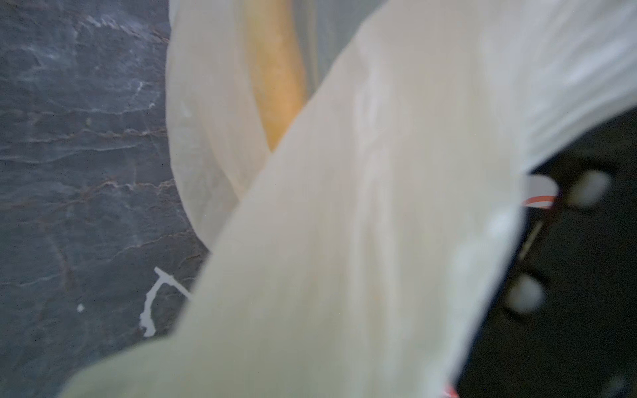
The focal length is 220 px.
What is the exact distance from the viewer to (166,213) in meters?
0.095

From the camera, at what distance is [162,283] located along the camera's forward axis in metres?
0.093

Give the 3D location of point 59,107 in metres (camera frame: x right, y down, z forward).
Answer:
(-0.096, -0.029, 0.082)

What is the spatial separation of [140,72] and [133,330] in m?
0.099

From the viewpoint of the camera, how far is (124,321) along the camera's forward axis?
0.087m

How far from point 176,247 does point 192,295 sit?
21mm

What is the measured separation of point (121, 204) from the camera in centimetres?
8.8

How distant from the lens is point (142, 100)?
0.306 ft

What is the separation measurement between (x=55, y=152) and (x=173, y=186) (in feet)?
0.125

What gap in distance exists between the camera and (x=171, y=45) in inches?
3.90

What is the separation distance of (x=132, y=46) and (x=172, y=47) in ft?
0.047

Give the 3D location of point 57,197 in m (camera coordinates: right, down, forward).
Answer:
(-0.095, 0.002, 0.081)

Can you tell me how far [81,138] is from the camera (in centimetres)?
8.4

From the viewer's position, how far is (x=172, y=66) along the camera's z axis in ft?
0.324

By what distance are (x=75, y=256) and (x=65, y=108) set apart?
52 mm

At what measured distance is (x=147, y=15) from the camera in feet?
0.314

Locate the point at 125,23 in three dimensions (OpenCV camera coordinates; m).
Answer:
(-0.080, -0.065, 0.092)
